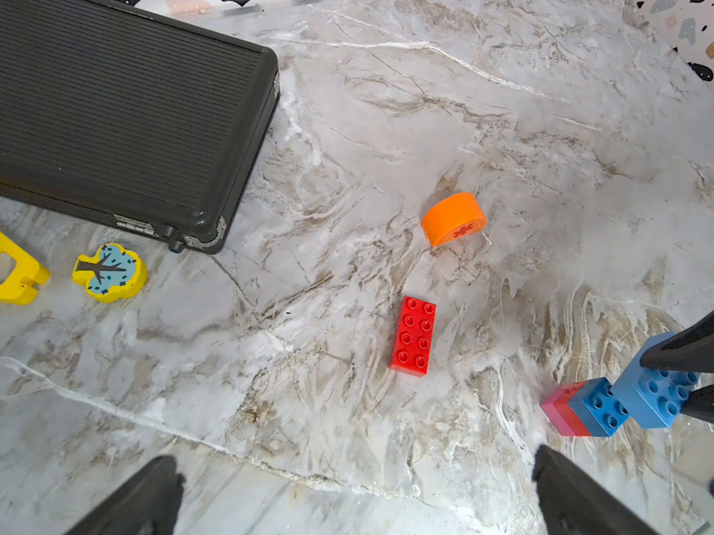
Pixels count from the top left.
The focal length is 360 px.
Which way to the red square at pixel 411,353 from the tool tip, left or right? -> Looks like right.
Report the distance the red square at pixel 411,353 lies ahead of the fingertips along the gripper's heading. -> Roughly 19.4 cm.
Along the gripper's pointing direction, how far is the fingertip plane from the black case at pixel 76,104? -> Approx. 28.7 cm.
Operator question: how far should I jog the arm left/right and up/down to center on the black case? -> Translate 25.1 cm left and 6.4 cm up.
